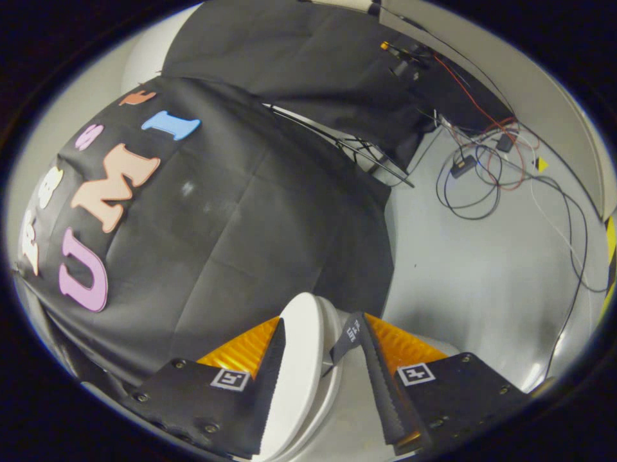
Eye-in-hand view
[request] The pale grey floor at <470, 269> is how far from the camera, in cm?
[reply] 44.7 cm
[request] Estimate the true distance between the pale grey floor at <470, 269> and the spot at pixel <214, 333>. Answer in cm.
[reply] 82.5 cm
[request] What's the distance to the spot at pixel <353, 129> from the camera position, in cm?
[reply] 92.7 cm
